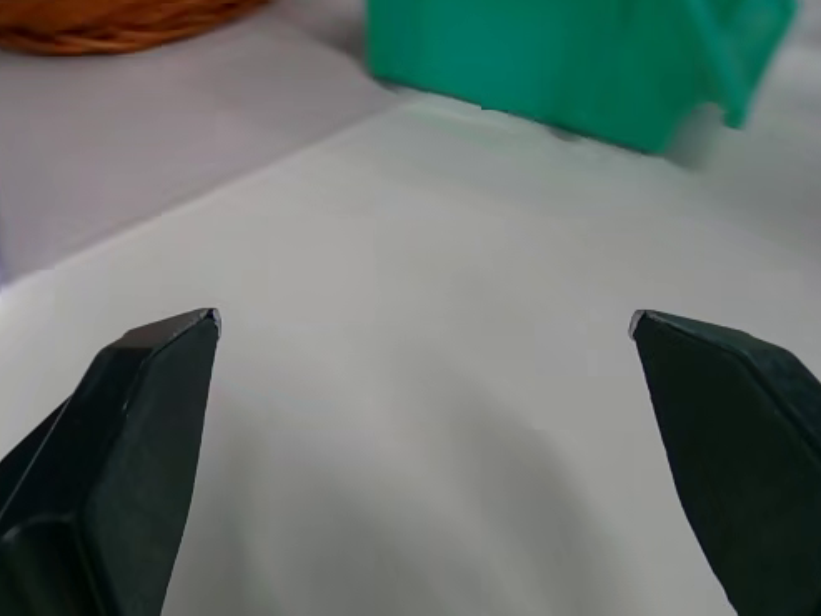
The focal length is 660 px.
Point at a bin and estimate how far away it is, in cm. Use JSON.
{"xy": [598, 30], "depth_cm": 23.0}
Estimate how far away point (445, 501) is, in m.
0.14
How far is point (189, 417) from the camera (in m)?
0.09
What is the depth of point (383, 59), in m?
0.29
